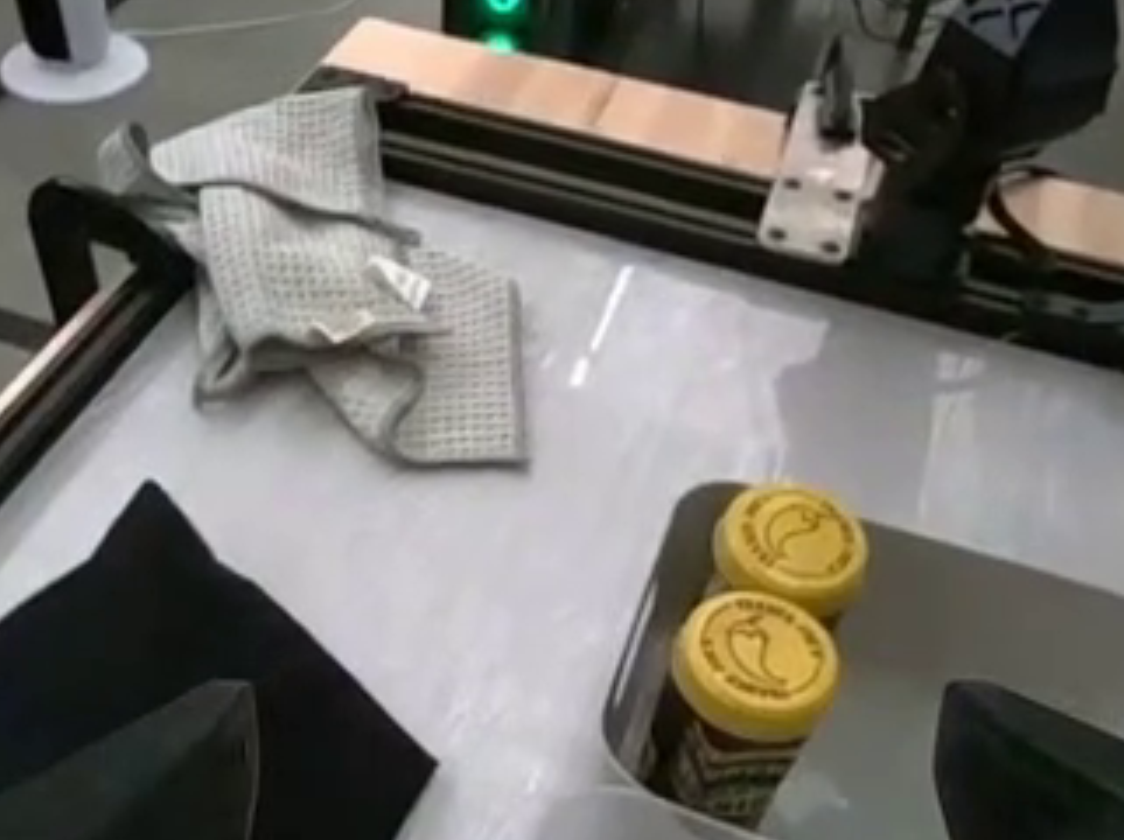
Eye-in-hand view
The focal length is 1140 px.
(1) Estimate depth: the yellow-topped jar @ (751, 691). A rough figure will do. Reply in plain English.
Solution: The z-distance from the camera to the yellow-topped jar @ (751, 691) is 33 centimeters.
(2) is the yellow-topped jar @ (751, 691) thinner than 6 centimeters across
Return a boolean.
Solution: True
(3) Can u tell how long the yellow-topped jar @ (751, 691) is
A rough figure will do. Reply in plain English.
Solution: From one end to the other, the yellow-topped jar @ (751, 691) is roughly 7 centimeters.
